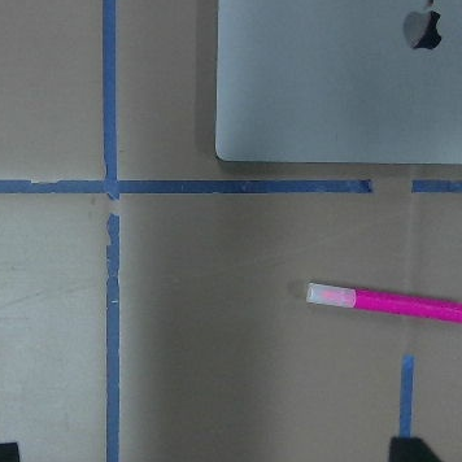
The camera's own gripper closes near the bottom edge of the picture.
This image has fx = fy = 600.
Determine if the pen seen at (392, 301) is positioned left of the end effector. No
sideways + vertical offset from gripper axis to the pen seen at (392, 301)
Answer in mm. Right: 174 mm; down: 29 mm
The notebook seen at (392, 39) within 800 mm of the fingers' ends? Yes
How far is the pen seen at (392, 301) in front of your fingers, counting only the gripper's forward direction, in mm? 317 mm
